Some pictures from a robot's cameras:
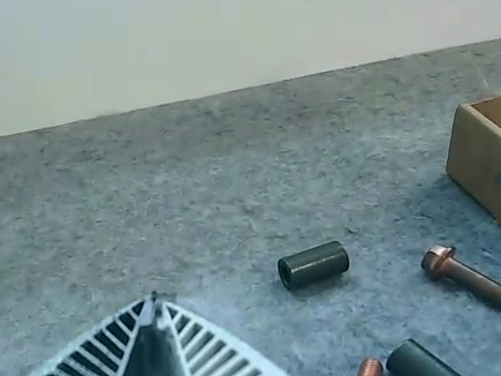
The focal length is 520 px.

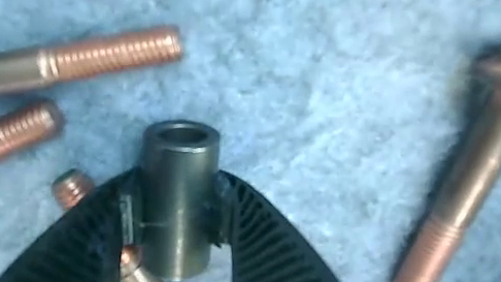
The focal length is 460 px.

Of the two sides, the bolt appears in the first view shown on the right.
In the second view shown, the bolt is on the left.
